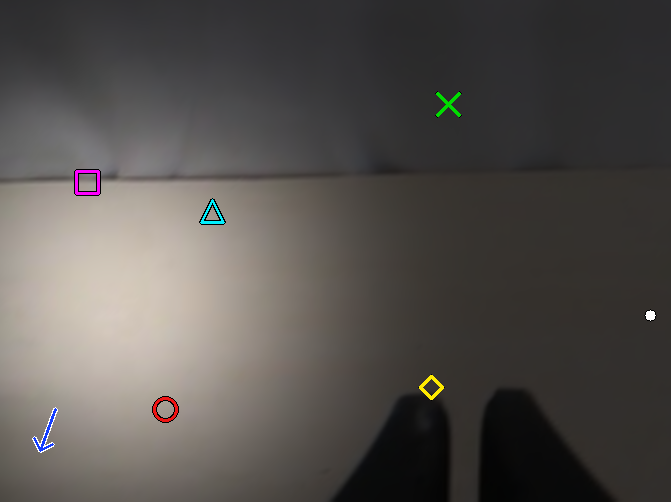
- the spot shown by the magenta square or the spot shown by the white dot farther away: the spot shown by the magenta square
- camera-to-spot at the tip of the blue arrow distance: 476 mm
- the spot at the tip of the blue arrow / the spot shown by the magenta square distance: 327 mm
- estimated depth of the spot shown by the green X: 693 mm
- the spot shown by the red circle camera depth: 495 mm
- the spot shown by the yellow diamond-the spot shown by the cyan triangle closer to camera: the spot shown by the yellow diamond
